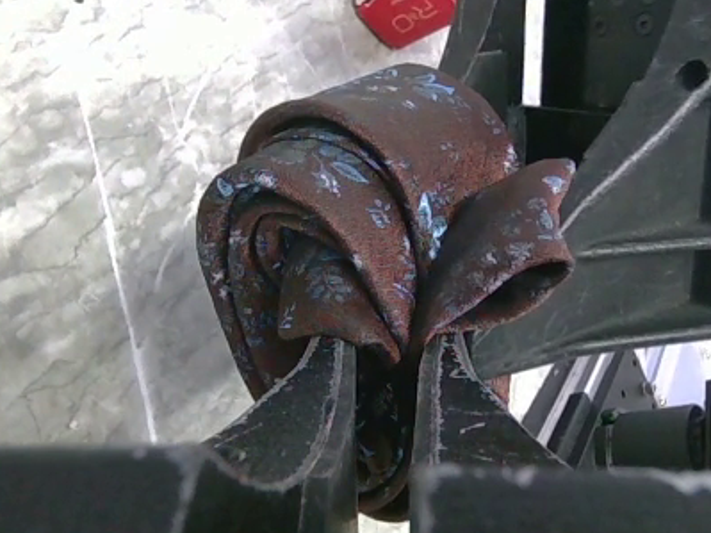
From the viewpoint of this photo, the spot at pixel (175,234) is 25.3 centimetres away.
The camera sees the spot at pixel (519,412) at a depth of 38.7 centimetres.
Along the camera's viewing axis, the spot at pixel (375,261) is 12.2 centimetres out.
The z-distance from the camera to the spot at pixel (218,90) is 28.4 centimetres.
The depth at the spot at pixel (679,147) is 15.6 centimetres.
The depth at the spot at pixel (43,432) is 20.5 centimetres.
